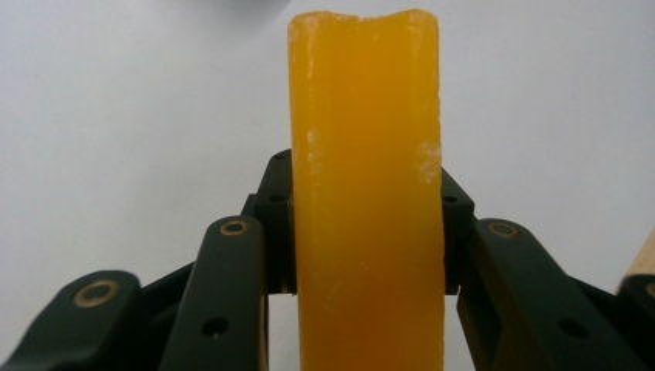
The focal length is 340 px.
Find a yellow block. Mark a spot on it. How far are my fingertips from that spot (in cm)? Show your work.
Where the fingertips would meet: at (342, 171), depth ≈ 10.8 cm
Yellow block: at (362, 59), depth ≈ 7.3 cm
Ahead = object depth - fingertip depth = 7.3 - 10.8 = -3.5 cm
Right of the fingertips ≈ 0.3 cm
Down from the fingertips ≈ -2.3 cm
Total distance = √(ahead² + right² + down²) = √((-3.5)² + 0.3² + (-2.3)²) = 4.2 cm
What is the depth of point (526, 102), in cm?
19.7
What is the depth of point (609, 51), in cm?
20.1
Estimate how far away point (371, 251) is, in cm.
7.5
